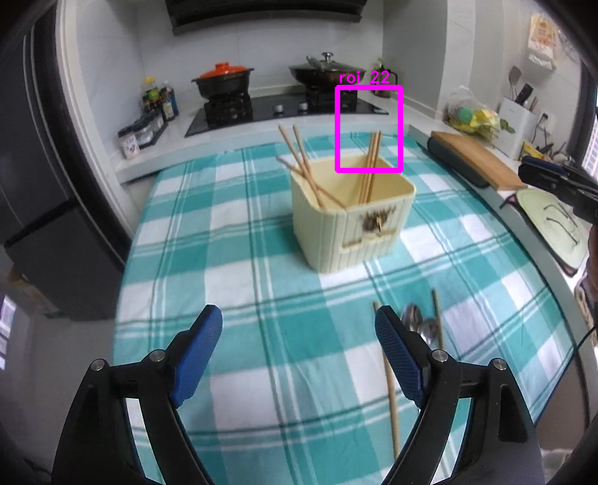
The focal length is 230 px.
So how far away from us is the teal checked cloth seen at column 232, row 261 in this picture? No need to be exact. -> About 36cm from the camera.
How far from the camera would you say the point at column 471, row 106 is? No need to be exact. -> It's roughly 58cm from the lens.
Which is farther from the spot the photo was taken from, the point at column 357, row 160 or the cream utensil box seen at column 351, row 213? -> The point at column 357, row 160 is deeper.
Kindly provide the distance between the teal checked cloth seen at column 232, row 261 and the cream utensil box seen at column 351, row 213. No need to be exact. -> About 21cm.
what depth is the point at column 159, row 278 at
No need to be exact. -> Depth: 34cm.
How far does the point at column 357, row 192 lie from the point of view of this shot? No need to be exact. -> 39cm, roughly.
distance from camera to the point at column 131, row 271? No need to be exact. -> It's about 35cm away.
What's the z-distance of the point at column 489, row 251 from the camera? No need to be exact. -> 35cm from the camera.
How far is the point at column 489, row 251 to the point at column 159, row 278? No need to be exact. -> Somewhere around 63cm.
